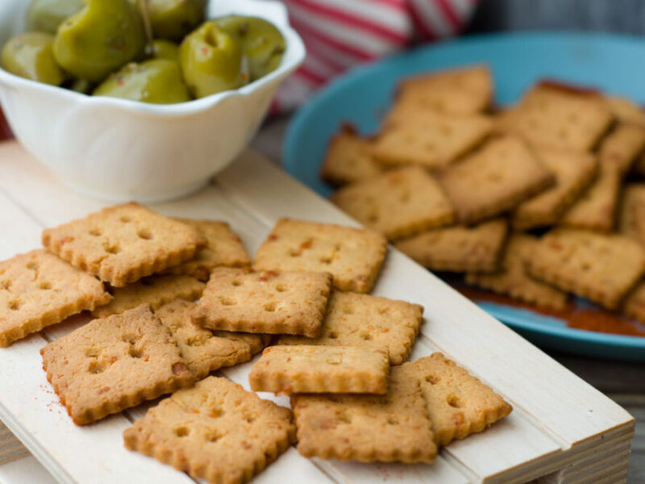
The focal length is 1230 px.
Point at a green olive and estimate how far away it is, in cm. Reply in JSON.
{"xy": [147, 83], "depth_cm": 40.0}
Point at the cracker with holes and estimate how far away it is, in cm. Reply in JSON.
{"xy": [123, 244], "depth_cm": 38.9}
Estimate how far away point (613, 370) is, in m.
0.438
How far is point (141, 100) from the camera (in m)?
0.398
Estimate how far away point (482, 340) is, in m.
0.381
